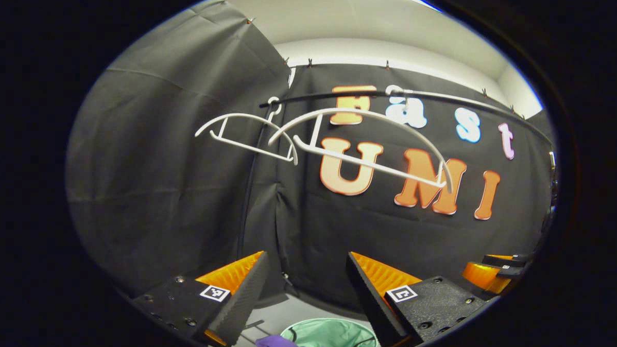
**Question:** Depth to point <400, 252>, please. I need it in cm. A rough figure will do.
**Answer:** 66 cm from the camera.

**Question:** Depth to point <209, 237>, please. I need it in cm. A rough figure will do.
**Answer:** 55 cm from the camera.

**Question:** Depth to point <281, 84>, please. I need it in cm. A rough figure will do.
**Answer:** 101 cm from the camera.

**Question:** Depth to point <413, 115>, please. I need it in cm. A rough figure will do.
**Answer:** 70 cm from the camera.

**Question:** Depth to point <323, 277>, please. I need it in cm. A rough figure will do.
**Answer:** 82 cm from the camera.

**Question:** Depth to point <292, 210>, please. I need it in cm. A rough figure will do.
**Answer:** 99 cm from the camera.

